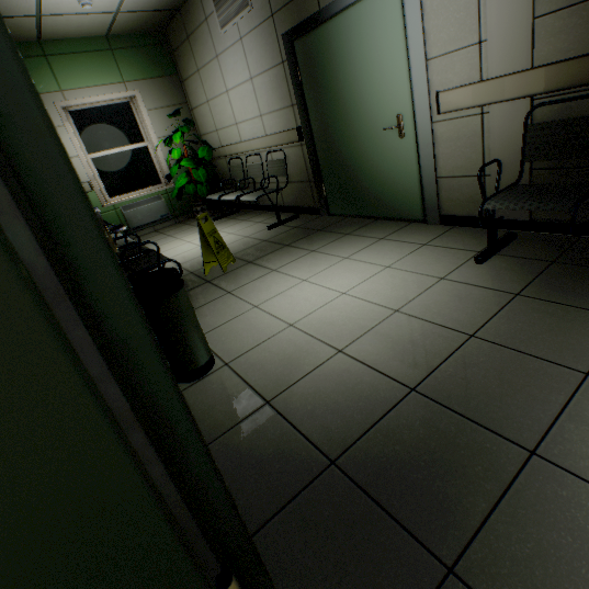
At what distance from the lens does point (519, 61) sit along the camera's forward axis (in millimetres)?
2289

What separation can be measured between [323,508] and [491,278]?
181 cm

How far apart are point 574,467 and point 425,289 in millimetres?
1380

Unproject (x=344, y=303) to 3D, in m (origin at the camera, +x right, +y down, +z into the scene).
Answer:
(0.37, 0.06, 2.49)

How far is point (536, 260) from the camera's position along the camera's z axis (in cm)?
234

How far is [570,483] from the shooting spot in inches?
43.6

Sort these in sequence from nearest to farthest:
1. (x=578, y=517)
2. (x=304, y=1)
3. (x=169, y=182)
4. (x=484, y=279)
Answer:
(x=578, y=517)
(x=484, y=279)
(x=304, y=1)
(x=169, y=182)

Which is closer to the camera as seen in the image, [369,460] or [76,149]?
[369,460]

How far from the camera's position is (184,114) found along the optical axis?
677 centimetres

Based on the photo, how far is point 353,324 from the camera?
223 cm

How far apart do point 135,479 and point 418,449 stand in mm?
1134

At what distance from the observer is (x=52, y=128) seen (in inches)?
17.1

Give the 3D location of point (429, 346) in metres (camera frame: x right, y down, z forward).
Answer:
(0.72, 0.27, 1.86)

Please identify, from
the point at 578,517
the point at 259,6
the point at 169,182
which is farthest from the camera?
the point at 169,182

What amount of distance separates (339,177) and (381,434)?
3.45 m

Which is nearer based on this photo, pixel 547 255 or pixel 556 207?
pixel 556 207

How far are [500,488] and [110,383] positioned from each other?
4.05ft

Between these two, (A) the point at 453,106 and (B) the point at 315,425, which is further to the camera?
(A) the point at 453,106

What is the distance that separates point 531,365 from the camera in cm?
156

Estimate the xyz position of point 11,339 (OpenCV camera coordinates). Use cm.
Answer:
(-31, 5, 40)

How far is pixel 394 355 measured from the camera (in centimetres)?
186

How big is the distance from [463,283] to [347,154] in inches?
91.3

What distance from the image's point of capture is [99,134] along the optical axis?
6235mm
